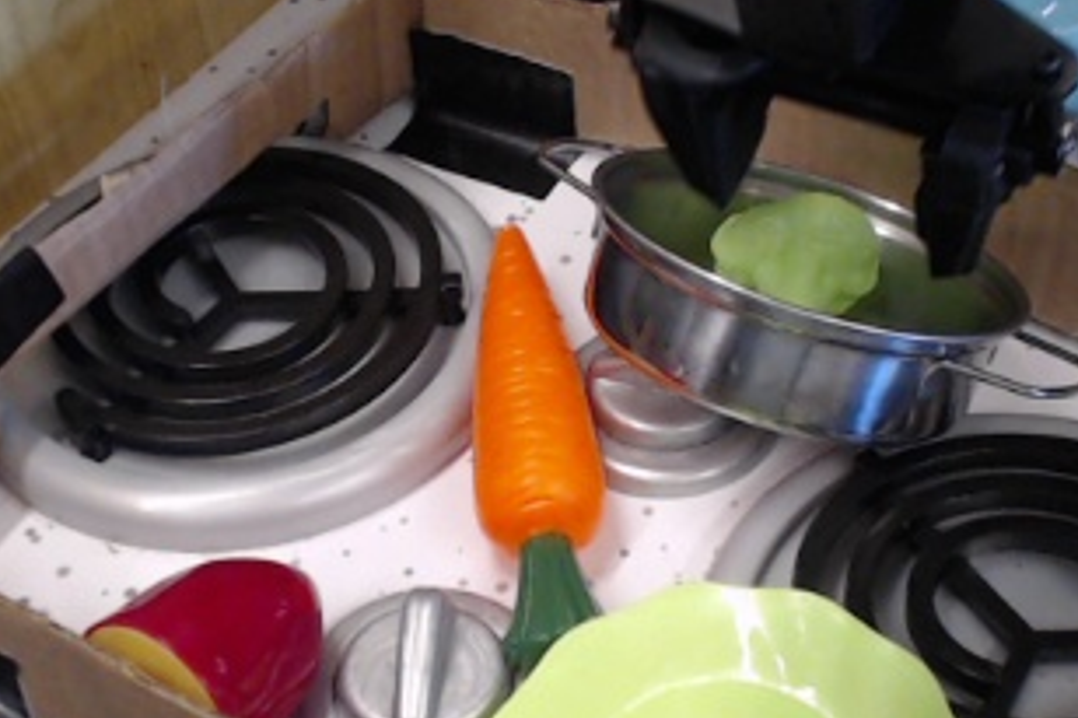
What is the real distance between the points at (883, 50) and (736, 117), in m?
0.064
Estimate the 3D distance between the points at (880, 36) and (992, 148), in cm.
3.1
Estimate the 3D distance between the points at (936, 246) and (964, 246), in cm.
0.8
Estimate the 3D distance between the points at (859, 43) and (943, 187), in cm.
3.8
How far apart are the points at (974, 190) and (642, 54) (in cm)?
7.5
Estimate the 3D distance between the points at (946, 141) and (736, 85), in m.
0.063
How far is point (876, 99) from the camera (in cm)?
43.0
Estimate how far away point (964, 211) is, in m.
0.431
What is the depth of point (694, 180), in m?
0.477
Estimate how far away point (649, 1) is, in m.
0.450
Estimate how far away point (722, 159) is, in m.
0.474
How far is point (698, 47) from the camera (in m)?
0.445
